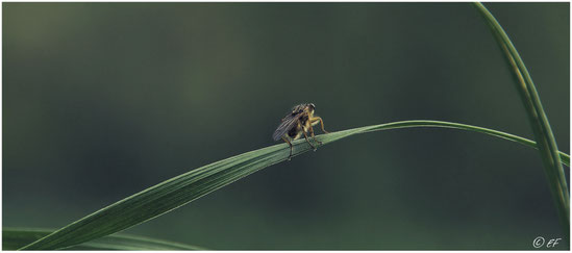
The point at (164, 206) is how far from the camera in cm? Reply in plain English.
Somewhere near 9.1 cm.
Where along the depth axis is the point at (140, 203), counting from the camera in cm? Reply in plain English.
About 9.0 cm.
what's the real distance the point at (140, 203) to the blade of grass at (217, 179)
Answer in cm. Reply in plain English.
About 1.3 cm apart.
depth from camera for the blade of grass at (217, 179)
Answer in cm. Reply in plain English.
I'd estimate 9.6 cm.
